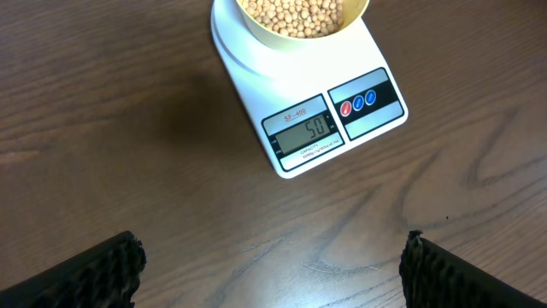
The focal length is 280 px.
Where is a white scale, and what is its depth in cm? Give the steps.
Position in the image: (321, 97)
Endpoints: (240, 95), (369, 33)
Span in pixels = √((369 − 240)² + (95 − 33)²) = 143 px
Physical span ≈ 15.0 cm
Depth = focal length × physical span / span in pixels = 280 × 15.0 / 143 = 29.4 cm
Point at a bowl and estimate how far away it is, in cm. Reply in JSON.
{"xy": [279, 42], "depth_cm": 22.7}
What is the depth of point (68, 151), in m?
0.266
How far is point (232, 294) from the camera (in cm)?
25.6
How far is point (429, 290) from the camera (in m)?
0.084
